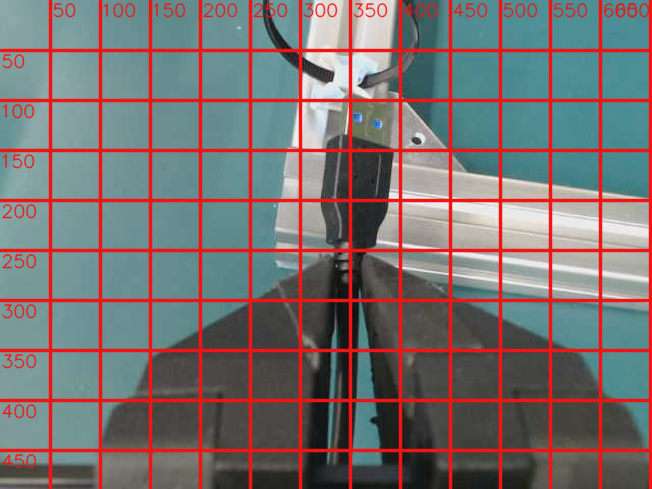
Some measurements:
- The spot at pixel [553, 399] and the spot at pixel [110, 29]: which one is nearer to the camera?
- The spot at pixel [553, 399]
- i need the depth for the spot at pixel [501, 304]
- 23.4 cm
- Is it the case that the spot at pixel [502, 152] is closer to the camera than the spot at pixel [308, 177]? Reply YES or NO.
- NO
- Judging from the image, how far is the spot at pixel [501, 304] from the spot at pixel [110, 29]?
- 18.4 cm
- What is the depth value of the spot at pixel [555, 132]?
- 26.0 cm
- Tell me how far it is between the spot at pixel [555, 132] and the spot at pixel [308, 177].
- 10.9 cm
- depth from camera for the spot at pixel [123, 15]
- 26.5 cm
